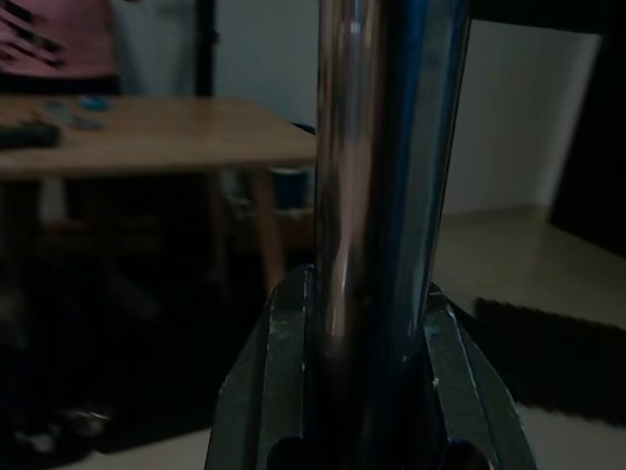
How much extra depth does point (47, 129) have over point (335, 229)? Answer in inches.
29.7 inches.
Quick one: depth of point (321, 138)? Answer in inches.
2.7 inches.
In three-dimensional space, how far apart are point (47, 129) and point (321, 138)? Answer in inches.
35.0 inches.
How far off is point (344, 218) from whoever took this picture? Answer in inches.
2.7 inches.
Checking: how far is point (425, 75) from point (335, 229)? Answer in inches.
0.9 inches.
Please compute the straight-line distance between point (345, 270) and point (344, 218). Answer in inches.
0.3 inches.
